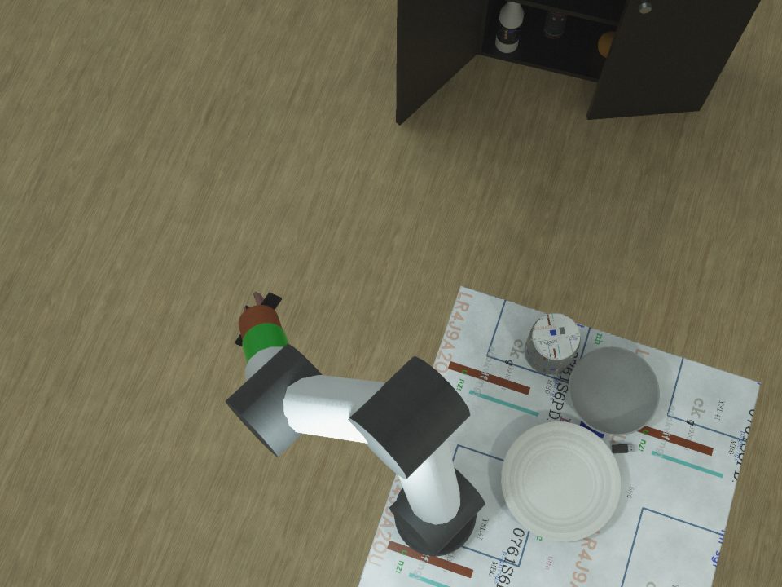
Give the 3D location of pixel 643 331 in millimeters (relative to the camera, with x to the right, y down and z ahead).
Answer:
(609, 91, 2653)

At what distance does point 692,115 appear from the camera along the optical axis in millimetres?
2842

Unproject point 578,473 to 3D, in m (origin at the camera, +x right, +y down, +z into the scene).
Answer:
(0.320, 0.306, 1.872)

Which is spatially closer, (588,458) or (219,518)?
(588,458)

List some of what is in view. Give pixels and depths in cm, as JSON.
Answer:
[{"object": "plate", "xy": [560, 481], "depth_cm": 186.8}, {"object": "bowl", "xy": [613, 390], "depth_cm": 191.9}]

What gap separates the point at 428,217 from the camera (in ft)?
9.02

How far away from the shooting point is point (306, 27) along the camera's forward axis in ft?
9.60

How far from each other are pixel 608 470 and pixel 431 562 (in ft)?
1.11

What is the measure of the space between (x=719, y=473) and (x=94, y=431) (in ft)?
4.71

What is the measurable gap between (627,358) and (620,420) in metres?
0.11

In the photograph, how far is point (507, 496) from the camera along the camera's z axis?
6.039ft

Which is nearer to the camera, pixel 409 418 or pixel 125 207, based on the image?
pixel 409 418

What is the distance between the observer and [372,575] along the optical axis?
5.977 feet

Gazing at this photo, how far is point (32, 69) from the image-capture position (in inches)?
113.61

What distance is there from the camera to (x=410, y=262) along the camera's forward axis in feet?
8.89

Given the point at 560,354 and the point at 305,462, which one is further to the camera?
the point at 305,462

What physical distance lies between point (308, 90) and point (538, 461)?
136.4 cm

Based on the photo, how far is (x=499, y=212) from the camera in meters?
2.75
